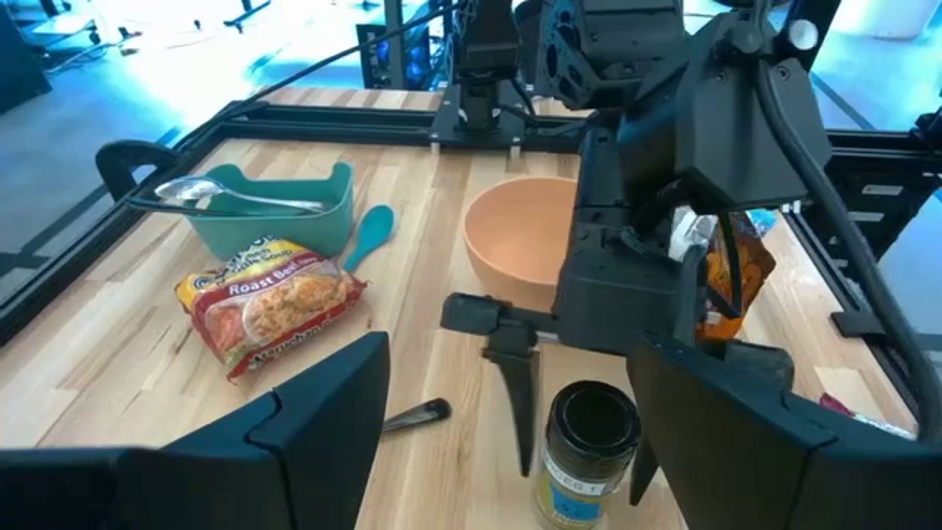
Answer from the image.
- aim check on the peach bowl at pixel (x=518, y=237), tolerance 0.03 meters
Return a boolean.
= false
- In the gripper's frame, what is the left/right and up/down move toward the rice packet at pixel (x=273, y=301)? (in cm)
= 16.9 left; 9.5 down
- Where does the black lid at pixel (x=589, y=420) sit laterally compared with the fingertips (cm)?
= 4.5 right
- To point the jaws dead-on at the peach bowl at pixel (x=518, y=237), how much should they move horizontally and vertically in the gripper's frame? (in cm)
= 3.1 right; 7.2 down
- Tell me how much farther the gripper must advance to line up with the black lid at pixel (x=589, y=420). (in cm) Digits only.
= 9.5
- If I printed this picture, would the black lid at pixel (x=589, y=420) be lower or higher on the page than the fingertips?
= lower
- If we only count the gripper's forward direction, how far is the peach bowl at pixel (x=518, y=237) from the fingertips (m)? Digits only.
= 0.343
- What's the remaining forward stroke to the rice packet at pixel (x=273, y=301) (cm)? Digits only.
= 24.5
